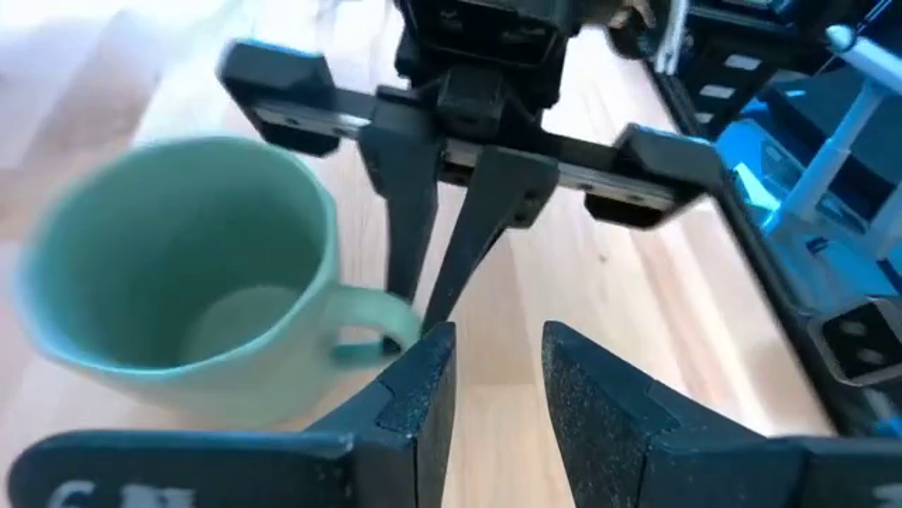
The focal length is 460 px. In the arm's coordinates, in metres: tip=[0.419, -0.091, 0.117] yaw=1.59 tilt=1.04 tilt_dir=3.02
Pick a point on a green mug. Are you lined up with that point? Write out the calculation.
Green mug: pixel (183, 297)
Where the gripper would land, going straight down: (412, 473)
Offset right in the picture ≈ -0.105 m
Offset up in the picture ≈ 0.051 m
Picture right, in the arm's axes = (cos(yaw), sin(yaw)) = (cos(1.59), sin(1.59)) = (-0.019, 1.000)
Picture up, in the arm's axes = (-sin(yaw), cos(yaw)) = (-1.000, -0.019)
Move = offset right × picture right + offset up × picture up = -0.105 × (-0.019, 1.000) + 0.051 × (-1.000, -0.019) = (-0.049, -0.106) m
Target = tip + move = (0.419, -0.091) + (-0.049, -0.106) = (0.370, -0.197) m
Length of the move = √((-0.049)² + (-0.106)²) = 0.117 m
Lined up (within 0.02 m)? 0.117 ≥ 0.02, so no
